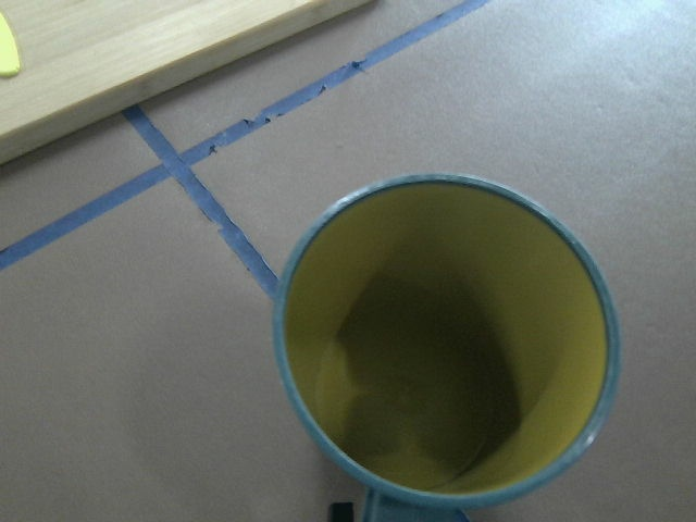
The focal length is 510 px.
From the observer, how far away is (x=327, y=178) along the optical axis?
10.75 inches

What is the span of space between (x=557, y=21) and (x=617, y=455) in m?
0.283

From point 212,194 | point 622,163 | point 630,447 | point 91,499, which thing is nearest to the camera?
point 91,499

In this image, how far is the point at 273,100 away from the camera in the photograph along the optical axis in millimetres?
294

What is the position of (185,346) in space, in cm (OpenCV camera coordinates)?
(-7.3, 3.7, 22.6)

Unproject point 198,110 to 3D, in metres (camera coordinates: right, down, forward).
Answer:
(-0.085, -0.087, 0.286)

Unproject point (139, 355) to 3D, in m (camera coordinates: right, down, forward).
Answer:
(-0.092, 0.040, 0.222)

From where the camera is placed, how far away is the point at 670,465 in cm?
22.1

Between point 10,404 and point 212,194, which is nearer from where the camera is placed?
point 10,404

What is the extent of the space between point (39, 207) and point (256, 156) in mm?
110

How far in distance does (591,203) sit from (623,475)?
0.141 meters

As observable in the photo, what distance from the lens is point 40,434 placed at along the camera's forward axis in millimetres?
205

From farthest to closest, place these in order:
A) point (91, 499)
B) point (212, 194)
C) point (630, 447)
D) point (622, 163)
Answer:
point (622, 163), point (212, 194), point (630, 447), point (91, 499)

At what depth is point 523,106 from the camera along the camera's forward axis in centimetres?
31.0

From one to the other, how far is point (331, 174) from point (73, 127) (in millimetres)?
139

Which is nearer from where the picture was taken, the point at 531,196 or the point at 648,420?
the point at 648,420

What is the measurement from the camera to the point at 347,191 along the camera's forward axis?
0.887 feet

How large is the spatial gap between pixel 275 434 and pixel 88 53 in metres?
0.228

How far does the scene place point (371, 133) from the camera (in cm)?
28.9

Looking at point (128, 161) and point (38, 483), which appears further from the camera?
point (128, 161)

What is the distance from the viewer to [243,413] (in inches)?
8.46

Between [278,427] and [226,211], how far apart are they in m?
0.111

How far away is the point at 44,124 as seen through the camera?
257 mm
